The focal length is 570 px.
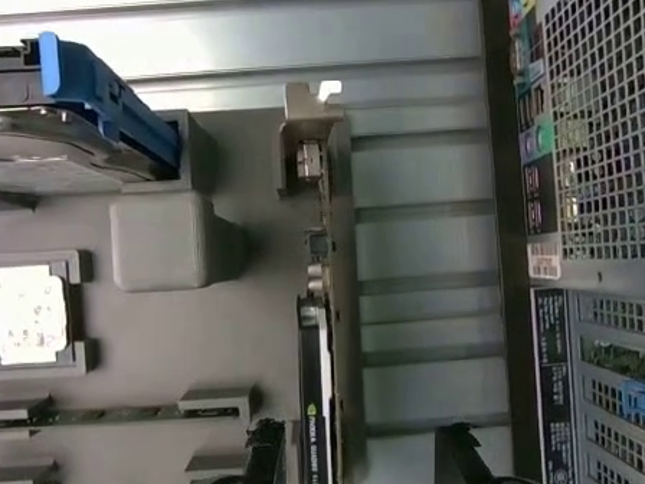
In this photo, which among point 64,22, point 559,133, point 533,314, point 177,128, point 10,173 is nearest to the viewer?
point 10,173

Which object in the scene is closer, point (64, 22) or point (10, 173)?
point (10, 173)

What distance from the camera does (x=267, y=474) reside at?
0.12 meters

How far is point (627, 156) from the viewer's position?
0.653 feet

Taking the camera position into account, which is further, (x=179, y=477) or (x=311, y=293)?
(x=179, y=477)

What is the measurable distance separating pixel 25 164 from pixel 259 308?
0.454 feet

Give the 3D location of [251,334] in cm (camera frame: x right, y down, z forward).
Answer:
(-3.9, 5.1, 30.8)

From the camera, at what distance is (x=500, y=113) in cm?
29.8

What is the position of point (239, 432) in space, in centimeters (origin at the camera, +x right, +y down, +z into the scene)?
(-4.5, 10.4, 30.4)

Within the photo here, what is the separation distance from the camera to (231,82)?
0.32m

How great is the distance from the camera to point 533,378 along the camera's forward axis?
0.967ft

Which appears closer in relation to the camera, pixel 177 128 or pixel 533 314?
pixel 177 128

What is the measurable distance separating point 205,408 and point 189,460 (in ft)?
0.14

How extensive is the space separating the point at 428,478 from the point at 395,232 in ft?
0.46

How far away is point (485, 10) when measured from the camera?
0.30 meters

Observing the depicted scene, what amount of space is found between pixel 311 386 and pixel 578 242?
13.0 centimetres

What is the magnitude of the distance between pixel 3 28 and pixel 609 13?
0.995 ft

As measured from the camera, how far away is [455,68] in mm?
315

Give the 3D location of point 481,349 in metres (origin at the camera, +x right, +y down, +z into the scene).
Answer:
(0.089, 0.060, 0.311)

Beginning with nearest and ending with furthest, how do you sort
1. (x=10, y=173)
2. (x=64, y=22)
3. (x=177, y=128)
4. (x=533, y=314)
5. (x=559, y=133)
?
(x=10, y=173) < (x=559, y=133) < (x=177, y=128) < (x=533, y=314) < (x=64, y=22)

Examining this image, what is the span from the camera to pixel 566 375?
29.4cm

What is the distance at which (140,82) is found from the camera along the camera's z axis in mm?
318

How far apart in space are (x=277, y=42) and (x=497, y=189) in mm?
143
